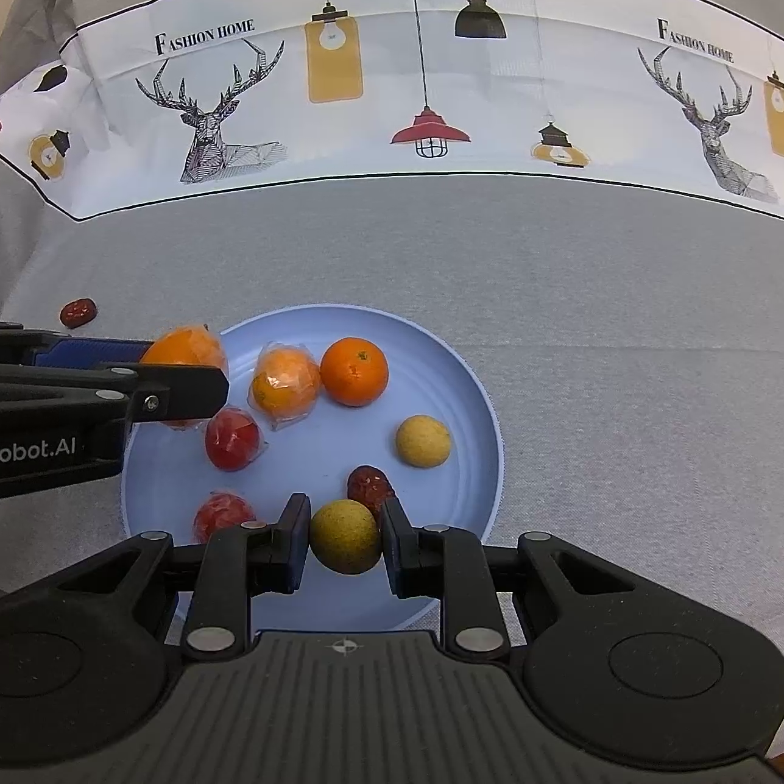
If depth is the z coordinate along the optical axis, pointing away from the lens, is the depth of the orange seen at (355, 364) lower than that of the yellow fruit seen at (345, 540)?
no

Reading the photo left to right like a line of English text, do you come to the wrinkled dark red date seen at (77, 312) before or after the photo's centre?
before

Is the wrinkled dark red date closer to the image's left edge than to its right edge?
yes

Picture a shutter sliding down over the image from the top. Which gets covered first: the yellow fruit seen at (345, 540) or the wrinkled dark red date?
the wrinkled dark red date

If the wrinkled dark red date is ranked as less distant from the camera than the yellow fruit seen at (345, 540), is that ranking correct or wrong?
wrong

